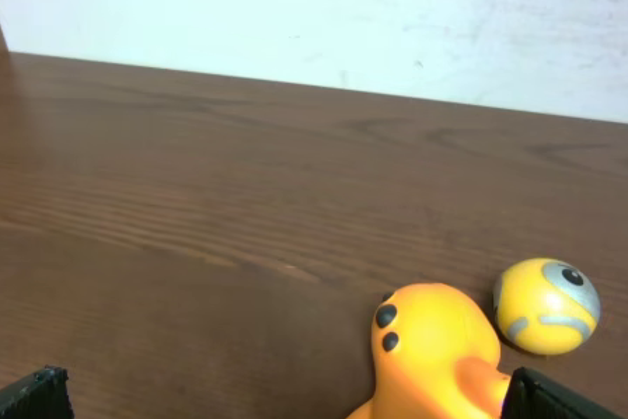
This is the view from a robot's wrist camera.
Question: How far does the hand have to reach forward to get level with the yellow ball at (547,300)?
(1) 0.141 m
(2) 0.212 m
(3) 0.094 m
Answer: (1) 0.141 m

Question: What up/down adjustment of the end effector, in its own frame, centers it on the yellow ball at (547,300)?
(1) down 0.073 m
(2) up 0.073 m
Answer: (1) down 0.073 m

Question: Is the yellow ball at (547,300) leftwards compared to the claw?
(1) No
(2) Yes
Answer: (1) No

